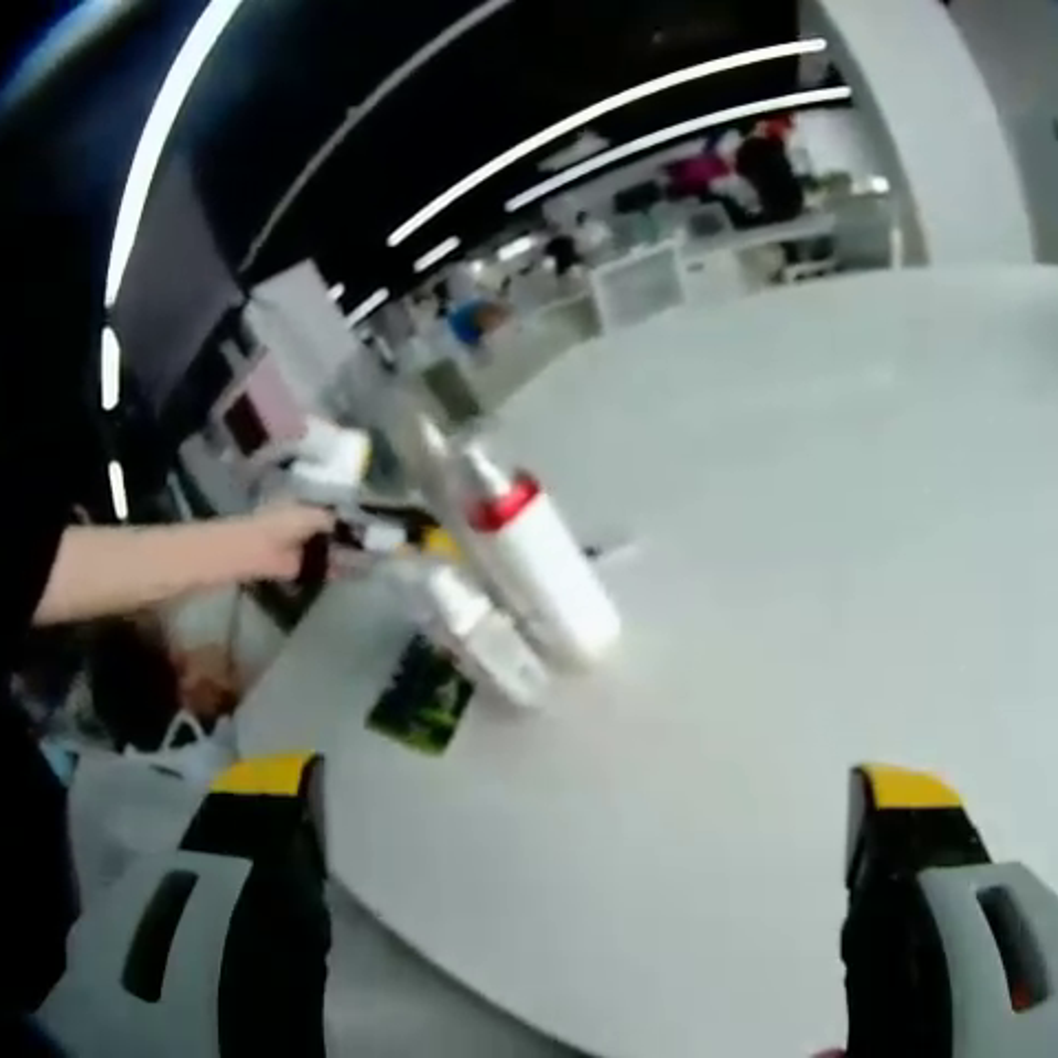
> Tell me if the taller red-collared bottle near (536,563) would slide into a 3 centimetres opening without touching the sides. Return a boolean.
False
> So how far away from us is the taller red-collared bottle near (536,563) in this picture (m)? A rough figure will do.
Somewhere near 0.25 metres.
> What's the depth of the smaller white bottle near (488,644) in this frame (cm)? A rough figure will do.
I'd estimate 25 centimetres.
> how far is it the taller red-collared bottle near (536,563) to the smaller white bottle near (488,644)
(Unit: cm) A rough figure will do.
They're about 5 centimetres apart.
